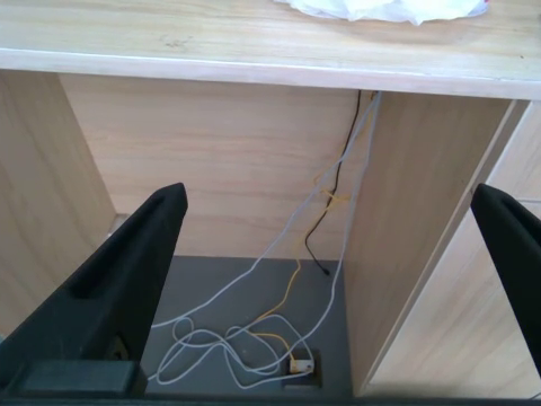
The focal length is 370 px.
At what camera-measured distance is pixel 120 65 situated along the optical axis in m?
0.311

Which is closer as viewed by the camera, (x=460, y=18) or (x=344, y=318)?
(x=460, y=18)

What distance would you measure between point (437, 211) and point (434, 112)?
0.151 metres

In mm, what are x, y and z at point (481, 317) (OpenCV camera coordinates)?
(372, 201, 627)

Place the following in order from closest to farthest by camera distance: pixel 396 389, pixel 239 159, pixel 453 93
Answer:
pixel 453 93
pixel 396 389
pixel 239 159

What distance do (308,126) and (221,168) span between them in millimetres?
284

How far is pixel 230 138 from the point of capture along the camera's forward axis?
1018 millimetres

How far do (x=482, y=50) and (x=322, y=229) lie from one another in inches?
36.34

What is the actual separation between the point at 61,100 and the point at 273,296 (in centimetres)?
82.4

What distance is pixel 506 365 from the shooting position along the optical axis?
77.3 cm

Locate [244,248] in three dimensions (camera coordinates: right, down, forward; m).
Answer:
(-0.087, 0.163, 1.360)

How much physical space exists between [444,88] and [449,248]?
25.8 cm

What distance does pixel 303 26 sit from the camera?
37.3 centimetres

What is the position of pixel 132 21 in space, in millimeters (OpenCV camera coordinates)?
(-129, -172, 376)

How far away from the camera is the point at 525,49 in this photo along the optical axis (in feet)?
1.178

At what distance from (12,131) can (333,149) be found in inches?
28.11

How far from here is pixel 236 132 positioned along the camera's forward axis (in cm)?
100.4

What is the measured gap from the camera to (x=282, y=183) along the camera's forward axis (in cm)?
111.8

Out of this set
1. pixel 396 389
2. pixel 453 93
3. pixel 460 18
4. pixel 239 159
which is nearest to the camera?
pixel 453 93

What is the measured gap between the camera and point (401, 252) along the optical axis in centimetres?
66.2

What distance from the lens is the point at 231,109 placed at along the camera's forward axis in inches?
37.70

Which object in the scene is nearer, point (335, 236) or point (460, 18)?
point (460, 18)

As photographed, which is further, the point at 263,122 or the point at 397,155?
the point at 263,122
